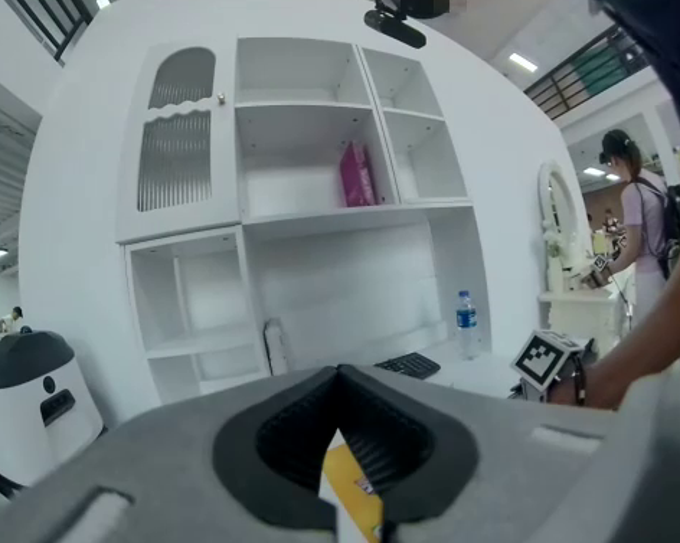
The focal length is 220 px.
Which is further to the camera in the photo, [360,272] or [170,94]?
[360,272]

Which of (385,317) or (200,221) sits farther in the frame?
(385,317)

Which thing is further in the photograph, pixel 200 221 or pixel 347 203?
pixel 347 203

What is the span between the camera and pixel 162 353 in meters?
0.389

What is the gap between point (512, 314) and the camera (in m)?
0.968

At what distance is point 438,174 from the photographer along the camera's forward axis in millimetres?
729

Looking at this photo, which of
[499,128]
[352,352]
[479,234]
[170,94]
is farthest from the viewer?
[499,128]

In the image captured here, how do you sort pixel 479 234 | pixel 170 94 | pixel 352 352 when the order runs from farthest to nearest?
pixel 352 352
pixel 479 234
pixel 170 94

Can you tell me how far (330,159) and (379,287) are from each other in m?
0.522

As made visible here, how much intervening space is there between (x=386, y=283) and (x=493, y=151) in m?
1.001

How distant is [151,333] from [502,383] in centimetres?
90.6

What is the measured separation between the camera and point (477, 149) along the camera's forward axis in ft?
3.094

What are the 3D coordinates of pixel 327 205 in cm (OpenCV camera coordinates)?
(-4.4, -23.6, 75.0)

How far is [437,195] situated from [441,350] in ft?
1.972

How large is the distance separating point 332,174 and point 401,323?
63.6cm

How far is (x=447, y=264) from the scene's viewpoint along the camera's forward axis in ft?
2.649

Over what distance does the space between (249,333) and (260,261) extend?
0.320 metres

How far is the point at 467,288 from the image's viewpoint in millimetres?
722

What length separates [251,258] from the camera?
1.755ft

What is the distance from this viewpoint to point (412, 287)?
86.1cm

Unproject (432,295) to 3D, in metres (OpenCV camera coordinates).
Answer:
(0.396, 0.107, 0.885)

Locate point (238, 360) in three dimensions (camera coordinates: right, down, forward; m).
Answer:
(-0.345, 0.307, 0.676)

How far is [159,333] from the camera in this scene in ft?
1.471
